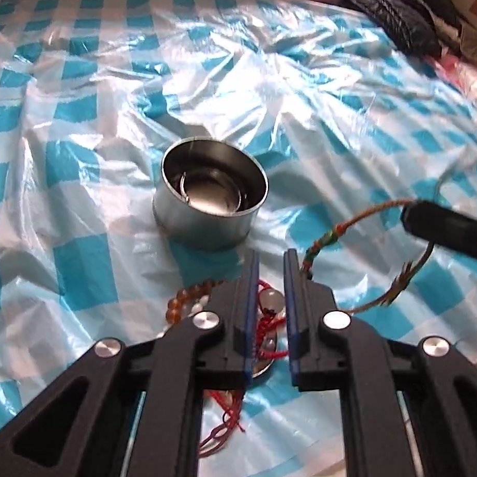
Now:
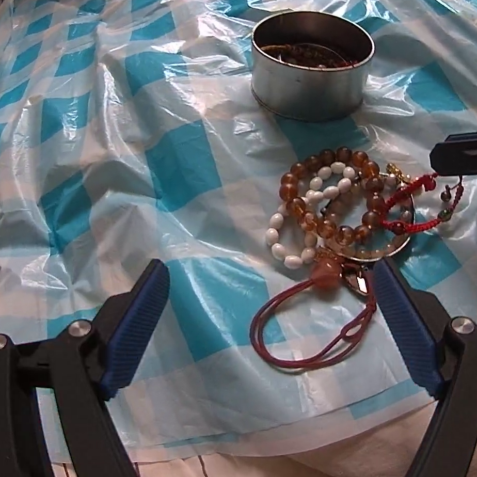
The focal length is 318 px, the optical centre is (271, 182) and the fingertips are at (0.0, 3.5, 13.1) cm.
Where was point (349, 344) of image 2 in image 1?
[218, 442]
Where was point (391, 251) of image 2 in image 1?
[254, 373]
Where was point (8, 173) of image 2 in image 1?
out of view
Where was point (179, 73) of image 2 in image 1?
[92, 177]
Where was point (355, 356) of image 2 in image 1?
[222, 452]
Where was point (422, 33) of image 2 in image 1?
[316, 173]
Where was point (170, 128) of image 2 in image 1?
[78, 235]
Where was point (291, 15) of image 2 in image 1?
[201, 143]
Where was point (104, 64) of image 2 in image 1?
[26, 140]
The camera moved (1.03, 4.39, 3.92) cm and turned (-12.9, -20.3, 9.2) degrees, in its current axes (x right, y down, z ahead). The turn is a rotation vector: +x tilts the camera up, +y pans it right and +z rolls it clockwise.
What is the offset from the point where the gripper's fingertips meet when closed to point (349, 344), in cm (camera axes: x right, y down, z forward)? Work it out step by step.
In image 1: (218, 442)
Lens distortion: too large to triangulate
Depth by eye ≈ 13.1 cm
Right of the camera ≈ 3.7 cm
Down from the camera ≈ 7.5 cm
Offset = (right, down, depth) - fingertips = (3.7, 7.5, 13.1) - (0.0, 3.5, 13.1) = (3.7, 4.0, 0.0) cm
Would closing now pinch that exact spot? no
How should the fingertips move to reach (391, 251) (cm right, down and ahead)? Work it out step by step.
In image 1: (254, 373)
Lens distortion: too large to triangulate
Depth by eye ≈ 17.3 cm
Right of the camera ≈ 7.0 cm
Down from the camera ≈ 4.0 cm
Offset = (right, down, depth) - fingertips = (7.0, 4.0, 17.3) - (0.0, 3.5, 13.1) = (7.0, 0.5, 4.2) cm
Would closing now pinch that exact spot? no
